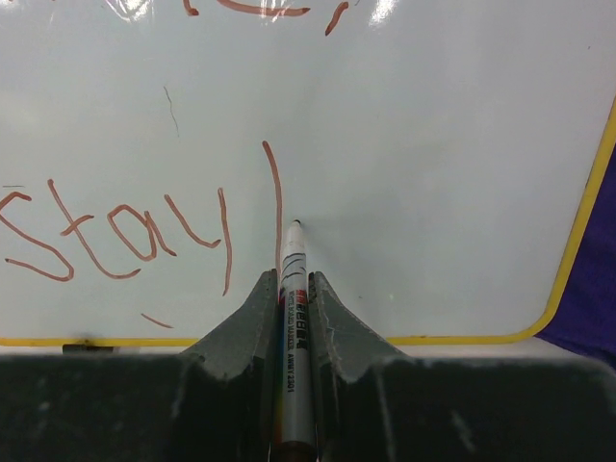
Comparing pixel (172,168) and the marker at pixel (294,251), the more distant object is pixel (172,168).
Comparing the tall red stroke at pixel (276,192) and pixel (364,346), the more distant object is the tall red stroke at pixel (276,192).
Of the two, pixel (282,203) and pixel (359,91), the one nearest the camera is pixel (359,91).
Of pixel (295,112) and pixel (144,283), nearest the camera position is pixel (295,112).
